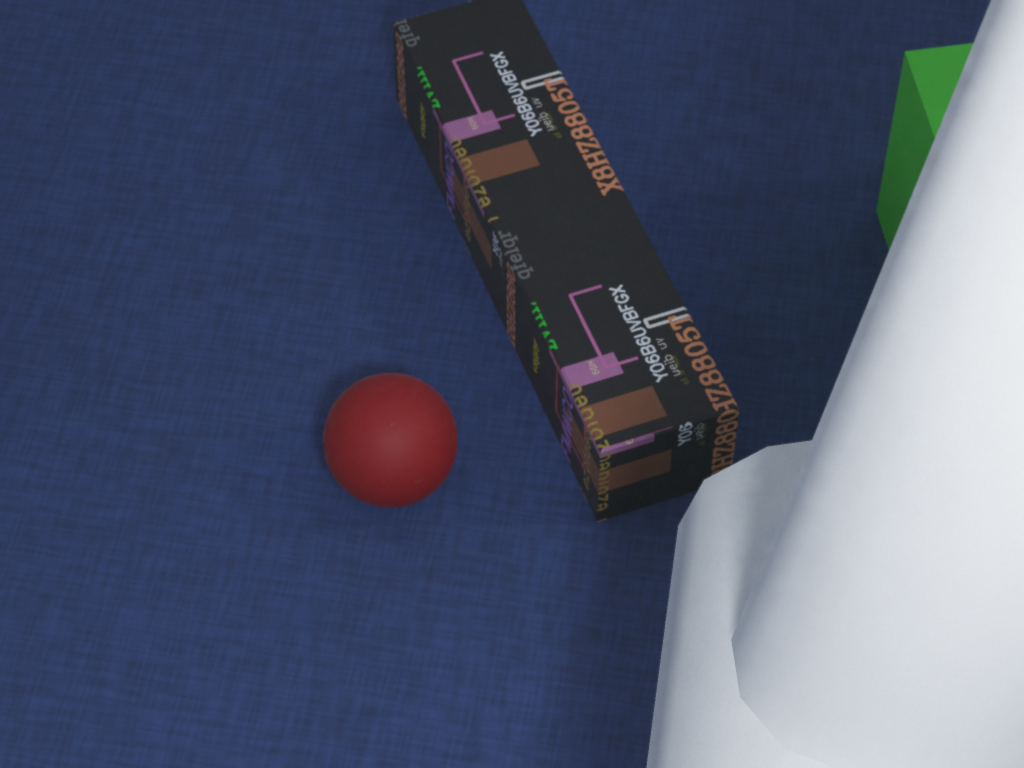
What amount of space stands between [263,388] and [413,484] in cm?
7.4

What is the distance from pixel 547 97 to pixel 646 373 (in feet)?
0.37

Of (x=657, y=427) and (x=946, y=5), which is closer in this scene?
(x=657, y=427)

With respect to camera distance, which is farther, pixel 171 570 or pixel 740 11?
pixel 740 11

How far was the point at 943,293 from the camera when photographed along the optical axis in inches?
15.40

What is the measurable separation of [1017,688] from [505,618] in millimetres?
309

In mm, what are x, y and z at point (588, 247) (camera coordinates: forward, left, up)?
(779, -23, 41)

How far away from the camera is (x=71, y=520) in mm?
767

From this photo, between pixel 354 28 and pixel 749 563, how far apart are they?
40.5 centimetres

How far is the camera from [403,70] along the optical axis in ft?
2.76

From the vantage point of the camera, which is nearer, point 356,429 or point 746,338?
point 356,429

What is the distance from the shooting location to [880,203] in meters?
0.83

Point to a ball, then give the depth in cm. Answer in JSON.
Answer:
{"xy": [390, 440], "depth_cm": 74.0}

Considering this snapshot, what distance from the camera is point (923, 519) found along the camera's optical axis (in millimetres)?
423

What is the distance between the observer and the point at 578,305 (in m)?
0.77

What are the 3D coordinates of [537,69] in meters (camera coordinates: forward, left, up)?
(0.823, -0.008, 0.101)

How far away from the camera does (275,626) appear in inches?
29.34

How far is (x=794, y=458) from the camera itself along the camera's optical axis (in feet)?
1.77
